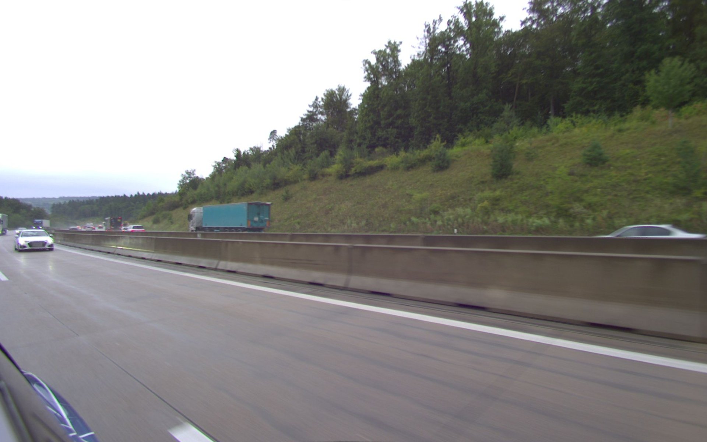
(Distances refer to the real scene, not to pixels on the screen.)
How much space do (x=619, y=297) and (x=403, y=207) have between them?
33.2m

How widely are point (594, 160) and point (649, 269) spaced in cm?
3043

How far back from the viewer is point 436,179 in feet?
132

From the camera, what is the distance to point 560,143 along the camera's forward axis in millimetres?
35824

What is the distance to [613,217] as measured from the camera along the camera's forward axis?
2463 cm

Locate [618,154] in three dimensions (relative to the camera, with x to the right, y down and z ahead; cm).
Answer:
(2212, -515, 3006)

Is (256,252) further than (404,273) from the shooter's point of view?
Yes

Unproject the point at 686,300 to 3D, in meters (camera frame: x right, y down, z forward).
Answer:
(4.30, 1.00, 4.67)

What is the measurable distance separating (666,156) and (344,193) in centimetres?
3299

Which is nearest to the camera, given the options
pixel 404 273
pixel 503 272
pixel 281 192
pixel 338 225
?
pixel 503 272

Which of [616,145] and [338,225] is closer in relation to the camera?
[616,145]

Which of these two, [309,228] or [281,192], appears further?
[281,192]

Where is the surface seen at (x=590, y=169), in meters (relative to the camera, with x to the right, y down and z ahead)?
(19.79, -3.96, 30.01)

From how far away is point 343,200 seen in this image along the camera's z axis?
47.6 metres

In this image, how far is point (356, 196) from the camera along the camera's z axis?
46875mm

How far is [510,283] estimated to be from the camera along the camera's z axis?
240 inches

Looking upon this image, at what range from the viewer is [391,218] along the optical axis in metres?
37.4

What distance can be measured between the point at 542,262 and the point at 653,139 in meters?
33.2

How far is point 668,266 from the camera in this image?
4822 mm

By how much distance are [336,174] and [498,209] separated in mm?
27335

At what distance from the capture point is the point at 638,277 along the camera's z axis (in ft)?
16.4

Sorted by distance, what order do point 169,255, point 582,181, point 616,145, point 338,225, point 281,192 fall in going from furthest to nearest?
point 281,192 > point 338,225 > point 616,145 > point 582,181 > point 169,255

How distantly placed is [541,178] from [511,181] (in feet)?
8.09
